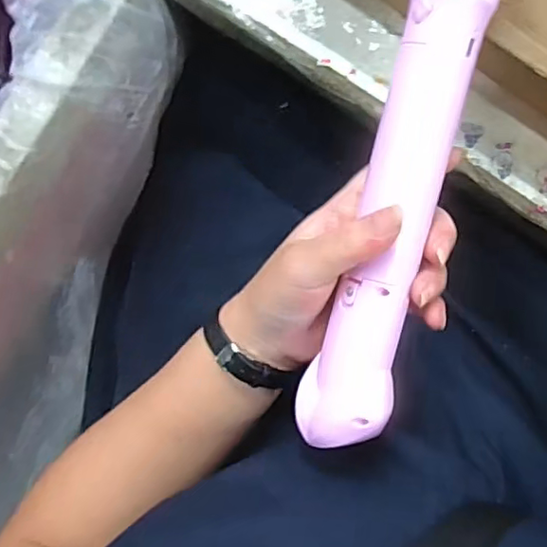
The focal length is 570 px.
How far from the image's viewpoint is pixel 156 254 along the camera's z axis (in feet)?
1.56

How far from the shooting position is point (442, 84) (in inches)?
9.91

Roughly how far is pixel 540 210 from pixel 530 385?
0.17m

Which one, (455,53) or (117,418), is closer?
(455,53)

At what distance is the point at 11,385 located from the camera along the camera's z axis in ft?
1.74

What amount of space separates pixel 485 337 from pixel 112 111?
30.6 cm

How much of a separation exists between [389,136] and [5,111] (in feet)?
0.69

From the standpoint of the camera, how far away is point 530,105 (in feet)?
1.08

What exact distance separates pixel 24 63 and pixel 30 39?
0.51 inches

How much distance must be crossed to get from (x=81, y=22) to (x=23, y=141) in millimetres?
72

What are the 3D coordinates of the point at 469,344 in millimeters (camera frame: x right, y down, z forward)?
(157, 55, 421)

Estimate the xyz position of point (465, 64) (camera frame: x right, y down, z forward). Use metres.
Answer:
(0.092, -0.098, 0.251)

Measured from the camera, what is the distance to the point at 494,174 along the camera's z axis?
33.7cm

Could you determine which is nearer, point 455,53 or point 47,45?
point 455,53

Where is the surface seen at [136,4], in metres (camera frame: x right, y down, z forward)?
(-0.066, -0.148, 0.339)

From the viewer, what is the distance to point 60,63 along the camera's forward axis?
0.34m

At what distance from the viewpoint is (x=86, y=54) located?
34.3cm

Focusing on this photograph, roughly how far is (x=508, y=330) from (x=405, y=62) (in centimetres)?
27.5

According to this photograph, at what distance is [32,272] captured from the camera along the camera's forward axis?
46.1cm

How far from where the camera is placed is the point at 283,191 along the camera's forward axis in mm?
443
